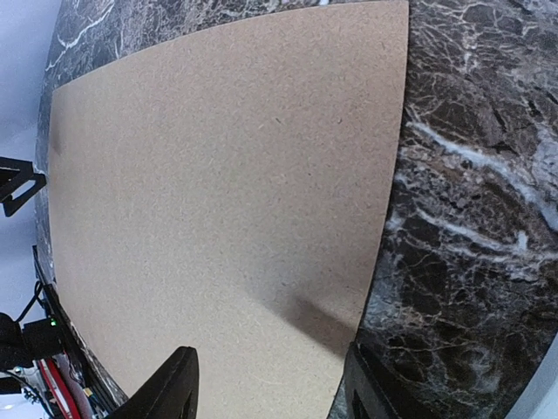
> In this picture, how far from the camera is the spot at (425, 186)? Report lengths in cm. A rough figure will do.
Somewhere near 8 cm.
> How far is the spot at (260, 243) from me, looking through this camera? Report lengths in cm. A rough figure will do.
Around 11 cm.
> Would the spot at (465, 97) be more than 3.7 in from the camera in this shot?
no
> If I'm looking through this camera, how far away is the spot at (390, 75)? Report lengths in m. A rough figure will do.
0.08 m.
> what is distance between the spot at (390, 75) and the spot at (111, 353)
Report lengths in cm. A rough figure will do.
Approximately 31 cm.
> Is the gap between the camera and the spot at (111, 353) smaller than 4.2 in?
no
